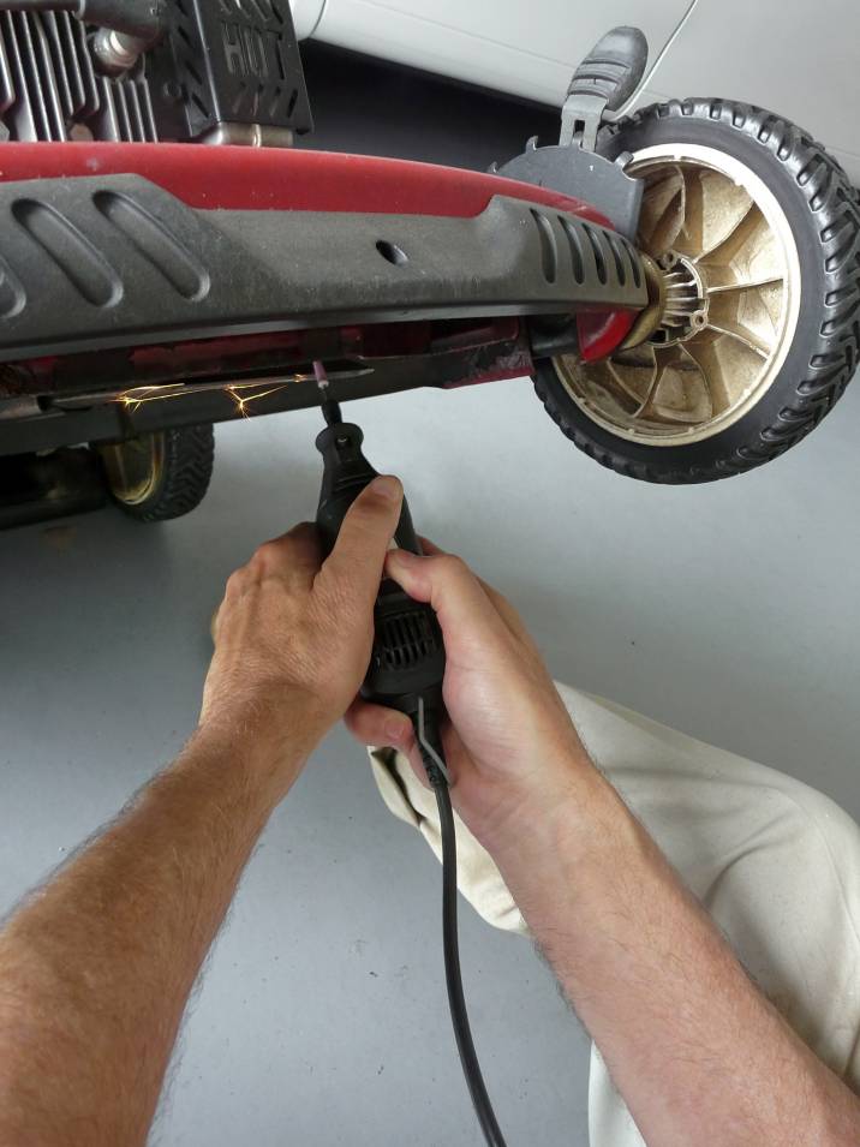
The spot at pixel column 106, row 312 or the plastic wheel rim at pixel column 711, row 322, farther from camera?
plastic wheel rim at pixel column 711, row 322
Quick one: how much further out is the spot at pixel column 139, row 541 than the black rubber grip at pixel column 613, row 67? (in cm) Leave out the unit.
27.2
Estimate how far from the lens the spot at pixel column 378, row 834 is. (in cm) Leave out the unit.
81.9
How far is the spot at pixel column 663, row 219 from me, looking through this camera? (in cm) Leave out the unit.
70.0
